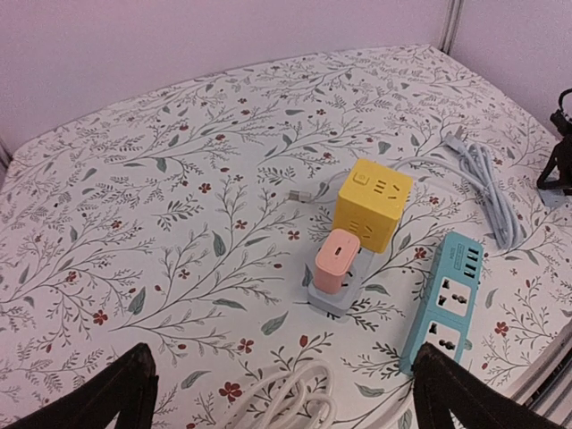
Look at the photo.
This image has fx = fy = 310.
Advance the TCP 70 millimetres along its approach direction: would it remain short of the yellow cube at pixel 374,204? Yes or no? yes
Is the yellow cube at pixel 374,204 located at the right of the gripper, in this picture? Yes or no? yes
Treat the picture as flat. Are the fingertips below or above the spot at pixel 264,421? above
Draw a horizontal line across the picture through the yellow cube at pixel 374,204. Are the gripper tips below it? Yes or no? yes
